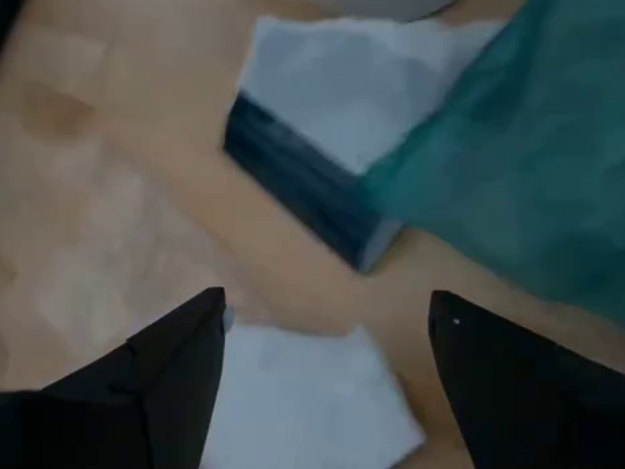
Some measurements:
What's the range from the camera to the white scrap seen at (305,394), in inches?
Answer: 6 in
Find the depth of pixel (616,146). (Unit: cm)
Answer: 10 cm
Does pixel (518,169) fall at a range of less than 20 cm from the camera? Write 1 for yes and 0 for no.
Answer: 1
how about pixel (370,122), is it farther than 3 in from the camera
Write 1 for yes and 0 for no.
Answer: 1
